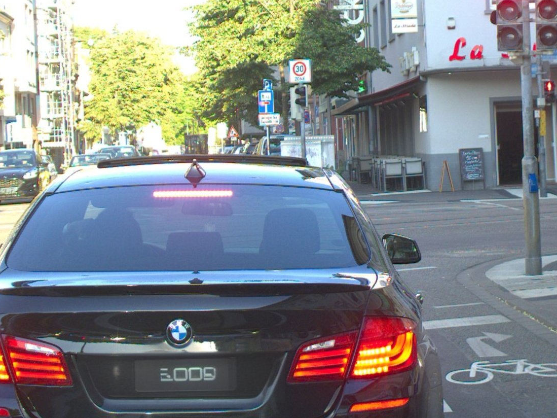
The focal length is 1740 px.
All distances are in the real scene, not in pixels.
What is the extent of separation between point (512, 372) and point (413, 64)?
4464 cm

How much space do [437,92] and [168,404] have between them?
43.2 meters

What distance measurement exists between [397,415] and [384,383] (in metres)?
0.13

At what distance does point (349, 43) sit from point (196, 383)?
4457 cm

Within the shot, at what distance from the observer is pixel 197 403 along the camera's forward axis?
220 inches

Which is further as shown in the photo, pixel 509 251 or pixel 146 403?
pixel 509 251

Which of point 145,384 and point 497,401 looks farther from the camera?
point 497,401

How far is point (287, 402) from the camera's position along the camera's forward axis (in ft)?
18.2

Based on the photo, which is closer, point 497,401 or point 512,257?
point 497,401

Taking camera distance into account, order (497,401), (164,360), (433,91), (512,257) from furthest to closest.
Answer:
(433,91), (512,257), (497,401), (164,360)

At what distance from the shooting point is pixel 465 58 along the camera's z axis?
1837 inches

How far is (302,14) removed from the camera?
50132 mm

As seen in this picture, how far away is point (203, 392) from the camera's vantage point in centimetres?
568

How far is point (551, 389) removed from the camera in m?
10.4

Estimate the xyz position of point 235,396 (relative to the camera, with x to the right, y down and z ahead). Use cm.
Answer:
(-14, 60, 562)

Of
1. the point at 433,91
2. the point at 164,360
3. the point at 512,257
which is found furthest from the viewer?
the point at 433,91

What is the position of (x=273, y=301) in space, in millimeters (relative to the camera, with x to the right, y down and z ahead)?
(-17, 298, 5648)

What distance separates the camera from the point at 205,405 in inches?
223

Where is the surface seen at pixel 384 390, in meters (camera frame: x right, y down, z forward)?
(0.35, 0.59, 5.66)

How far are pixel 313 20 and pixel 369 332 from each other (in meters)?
44.7

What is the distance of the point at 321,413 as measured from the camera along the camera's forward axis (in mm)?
5669

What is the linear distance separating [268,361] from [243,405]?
0.18 m

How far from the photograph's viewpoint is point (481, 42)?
4621cm
